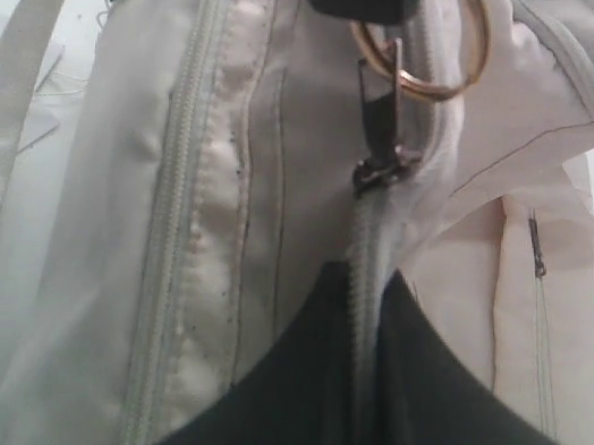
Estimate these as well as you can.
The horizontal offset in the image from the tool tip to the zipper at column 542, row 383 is 121 mm right.
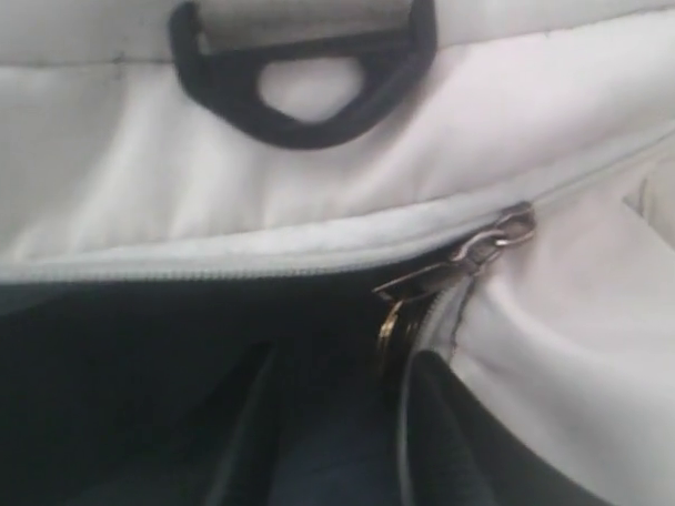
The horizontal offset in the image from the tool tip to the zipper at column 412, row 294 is 17 mm right.
